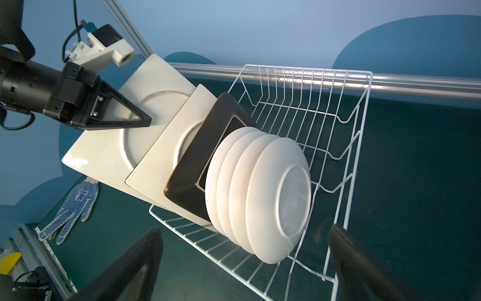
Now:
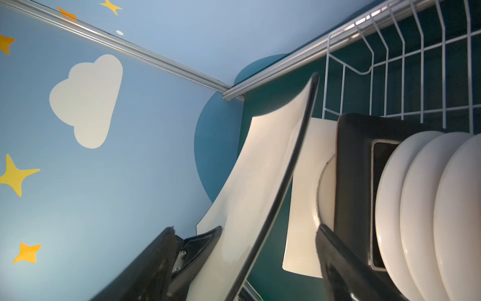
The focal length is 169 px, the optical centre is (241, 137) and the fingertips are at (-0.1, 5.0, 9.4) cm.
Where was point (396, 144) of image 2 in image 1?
[244, 125]
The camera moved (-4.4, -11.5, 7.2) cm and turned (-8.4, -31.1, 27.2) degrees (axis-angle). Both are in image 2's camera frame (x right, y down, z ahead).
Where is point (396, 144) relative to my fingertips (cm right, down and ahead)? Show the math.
Same point in image 1: (244, 125)
Lens distortion: small
Corrected for the turn = (244, 125) rotated by (8.4, 31.1, -27.2) degrees = (330, 71)
Shift in y = 71 - 144 = -73 px
Pixels from centre = 71 - 137 = -66 px
Depth = (focal length * move down - pixels from centre * move ahead) / shift = (169 * (-11.5) - (-66) * 7.2) / (-73) = (-1943.5 - (-475.2)) / (-73) = -1468.3 / (-73) = 20.1 cm
Right of the camera = (x - centre x) * depth / focal length = (396 - 241) * 20.1 / 169 = 18.4 cm
Down from the camera = (y - centre y) * depth / focal length = (144 - 137) * 20.1 / 169 = 0.8 cm
Offset = (right, down, depth) - fingertips = (18.4, 0.8, 20.1) - (-0.1, 5.0, 9.4) = (18.5, -4.2, 10.7) cm
Is that point where the fingertips would close? no
